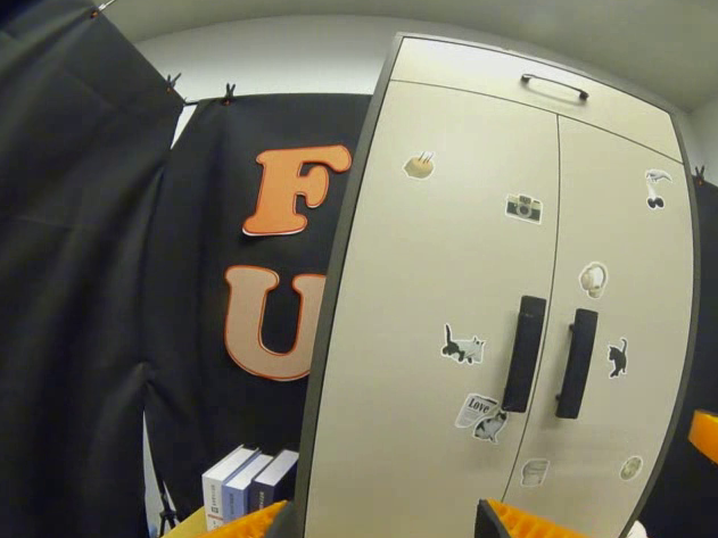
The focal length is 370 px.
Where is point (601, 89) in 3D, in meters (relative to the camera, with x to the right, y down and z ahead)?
(0.405, -0.392, 0.464)

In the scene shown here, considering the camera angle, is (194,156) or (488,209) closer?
(488,209)

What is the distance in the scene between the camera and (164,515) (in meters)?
0.789

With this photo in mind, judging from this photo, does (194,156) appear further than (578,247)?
Yes

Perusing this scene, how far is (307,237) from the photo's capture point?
93.9 cm

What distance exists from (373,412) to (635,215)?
47.2cm

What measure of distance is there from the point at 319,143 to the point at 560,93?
0.700 metres

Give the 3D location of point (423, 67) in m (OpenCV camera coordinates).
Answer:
(0.089, -0.362, 0.479)

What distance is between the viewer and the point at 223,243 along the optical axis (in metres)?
0.963

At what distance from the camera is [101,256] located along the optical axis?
0.788 metres

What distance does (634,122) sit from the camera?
17.56 inches

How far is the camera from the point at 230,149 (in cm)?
103.3

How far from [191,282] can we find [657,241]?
105.7cm

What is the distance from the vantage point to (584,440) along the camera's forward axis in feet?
1.140

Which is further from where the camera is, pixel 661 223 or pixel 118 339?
pixel 118 339

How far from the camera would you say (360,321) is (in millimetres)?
404

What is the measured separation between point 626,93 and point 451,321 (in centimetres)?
60.1
